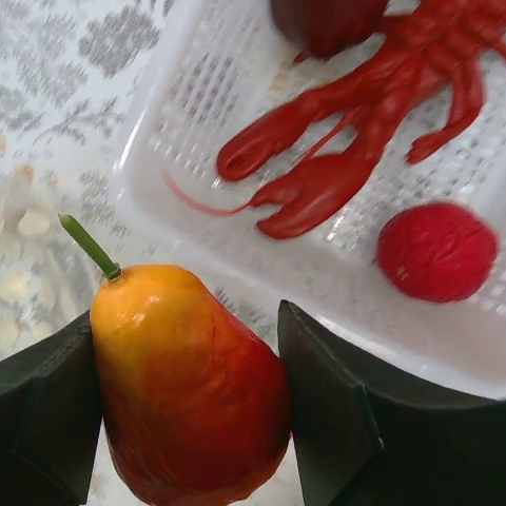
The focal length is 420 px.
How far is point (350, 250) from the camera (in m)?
0.311
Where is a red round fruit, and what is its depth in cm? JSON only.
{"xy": [436, 250], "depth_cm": 23.7}
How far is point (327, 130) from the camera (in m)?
0.304
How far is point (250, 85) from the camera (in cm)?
31.9
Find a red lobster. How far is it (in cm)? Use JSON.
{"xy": [429, 52], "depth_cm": 25.6}
